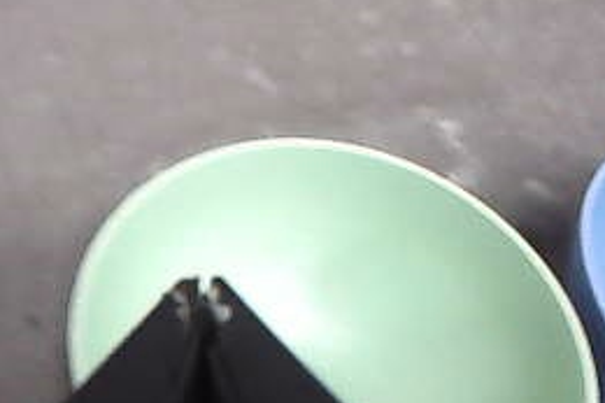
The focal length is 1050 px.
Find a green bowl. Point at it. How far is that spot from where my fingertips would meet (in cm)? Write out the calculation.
Where the fingertips would meet: at (201, 313), depth ≈ 13.3 cm
Green bowl: at (413, 301), depth ≈ 36.0 cm
Ahead = object depth - fingertip depth = 36.0 - 13.3 = 22.7 cm
Right of the fingertips ≈ 7.2 cm
Down from the fingertips ≈ 4.2 cm
Distance = sqrt(ahead^2 + right^2 + down^2) = sqrt(22.7^2 + 7.2^2 + 4.2^2) = 24.2 cm
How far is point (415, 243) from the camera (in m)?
0.356
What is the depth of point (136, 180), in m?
0.432
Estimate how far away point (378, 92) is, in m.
0.483
